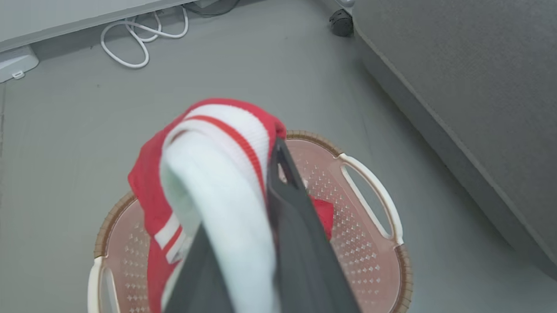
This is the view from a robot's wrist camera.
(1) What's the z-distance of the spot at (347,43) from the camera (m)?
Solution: 0.671 metres
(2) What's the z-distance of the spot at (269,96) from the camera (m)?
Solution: 0.581 metres
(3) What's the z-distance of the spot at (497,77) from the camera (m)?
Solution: 0.331 metres
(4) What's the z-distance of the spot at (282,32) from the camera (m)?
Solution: 0.671 metres
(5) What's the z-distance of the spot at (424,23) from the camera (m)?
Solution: 0.387 metres
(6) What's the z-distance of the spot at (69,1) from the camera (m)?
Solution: 0.480 metres
